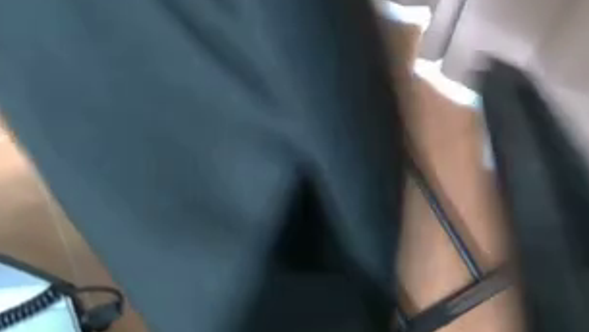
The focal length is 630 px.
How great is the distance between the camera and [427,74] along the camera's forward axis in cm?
130.2

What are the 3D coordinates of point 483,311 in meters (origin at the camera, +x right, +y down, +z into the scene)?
(0.352, 0.269, 1.153)

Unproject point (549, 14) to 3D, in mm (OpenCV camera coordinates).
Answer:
(432, -255, 1000)

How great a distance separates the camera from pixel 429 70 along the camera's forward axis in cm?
130.5

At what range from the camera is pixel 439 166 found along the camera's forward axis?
1237 mm

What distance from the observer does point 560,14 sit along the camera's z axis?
0.962 m

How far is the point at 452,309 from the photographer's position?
114.4 centimetres

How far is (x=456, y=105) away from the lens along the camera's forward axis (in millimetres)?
1277

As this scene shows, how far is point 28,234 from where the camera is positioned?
1.180 metres

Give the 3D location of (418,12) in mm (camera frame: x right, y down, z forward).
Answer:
(277, -341, 1357)

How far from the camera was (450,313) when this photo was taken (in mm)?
1143

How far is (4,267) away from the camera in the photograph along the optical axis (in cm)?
99.8
